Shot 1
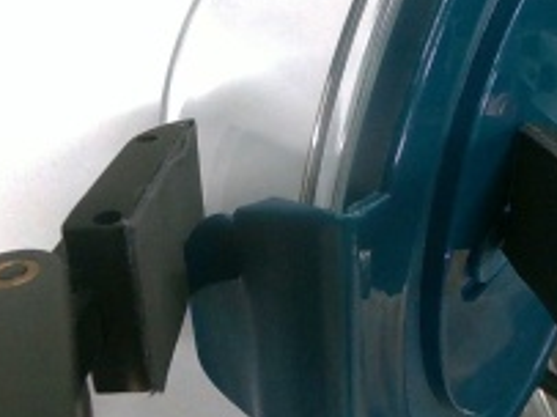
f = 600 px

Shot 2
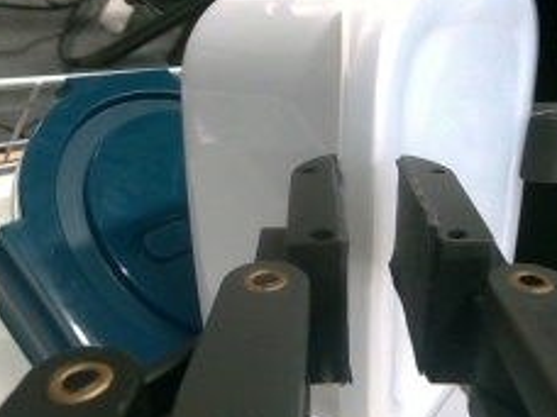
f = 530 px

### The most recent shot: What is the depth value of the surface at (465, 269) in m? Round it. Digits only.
0.08

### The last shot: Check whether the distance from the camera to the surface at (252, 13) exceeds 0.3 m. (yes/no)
No

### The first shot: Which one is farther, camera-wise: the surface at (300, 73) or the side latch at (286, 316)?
surface at (300, 73)

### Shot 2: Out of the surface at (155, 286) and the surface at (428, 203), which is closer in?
surface at (428, 203)

